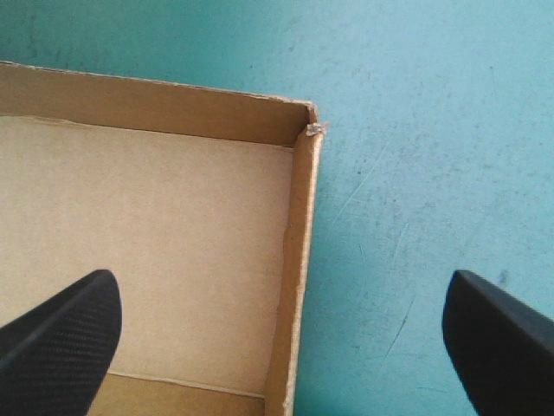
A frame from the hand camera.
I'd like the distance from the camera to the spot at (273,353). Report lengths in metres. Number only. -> 0.286
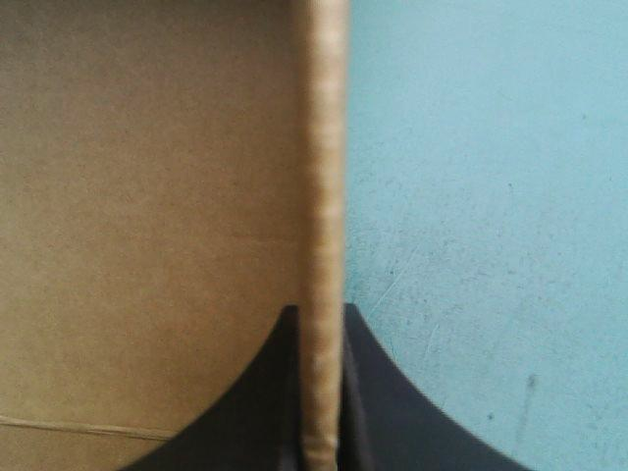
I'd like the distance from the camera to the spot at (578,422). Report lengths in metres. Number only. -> 0.326
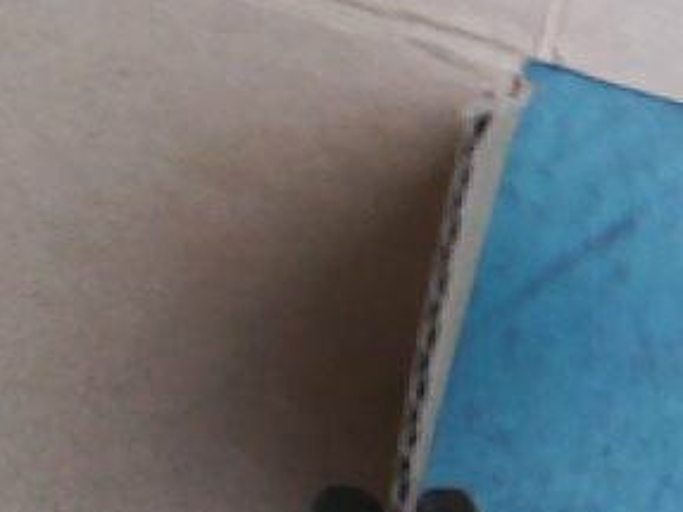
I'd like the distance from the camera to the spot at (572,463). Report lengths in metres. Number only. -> 0.181
